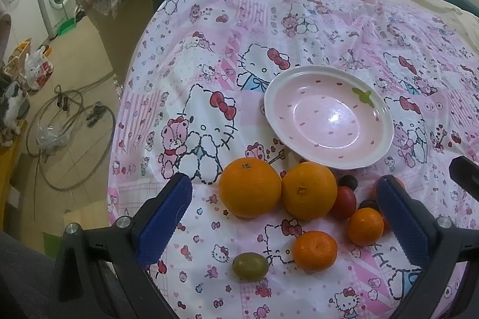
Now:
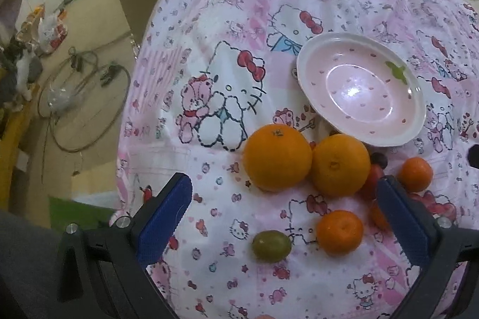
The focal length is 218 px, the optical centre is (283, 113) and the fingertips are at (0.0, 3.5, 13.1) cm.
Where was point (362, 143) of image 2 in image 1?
[329, 168]
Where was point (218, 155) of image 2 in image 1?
[197, 189]
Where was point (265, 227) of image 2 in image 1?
[244, 250]
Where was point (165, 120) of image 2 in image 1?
[148, 159]
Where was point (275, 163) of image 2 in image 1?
[247, 193]
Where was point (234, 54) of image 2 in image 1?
[206, 96]
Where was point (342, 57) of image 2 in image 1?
[308, 89]
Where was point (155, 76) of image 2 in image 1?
[137, 118]
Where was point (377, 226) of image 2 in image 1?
[354, 243]
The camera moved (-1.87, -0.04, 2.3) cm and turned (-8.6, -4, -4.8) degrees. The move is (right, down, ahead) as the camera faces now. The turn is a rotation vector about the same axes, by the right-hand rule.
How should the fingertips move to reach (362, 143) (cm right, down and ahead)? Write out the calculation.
In image 1: (329, 168)
Lens distortion: too large to triangulate
Depth by eye ≈ 22.3 cm
Right of the camera ≈ 8.6 cm
Down from the camera ≈ 3.2 cm
Offset = (right, down, depth) - fingertips = (8.6, 3.2, 22.3) - (0.0, 3.5, 13.1) = (8.6, -0.3, 9.2) cm
Would the fingertips close on that exact spot? no
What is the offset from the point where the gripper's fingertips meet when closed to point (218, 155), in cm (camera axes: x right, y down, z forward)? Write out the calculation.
In image 1: (197, 189)
Lens distortion: too large to triangulate
Depth by eye ≈ 20.1 cm
Right of the camera ≈ -6.3 cm
Down from the camera ≈ 4.1 cm
Offset = (right, down, depth) - fingertips = (-6.3, 4.1, 20.1) - (0.0, 3.5, 13.1) = (-6.3, 0.6, 7.0) cm
Would the fingertips close on that exact spot? no
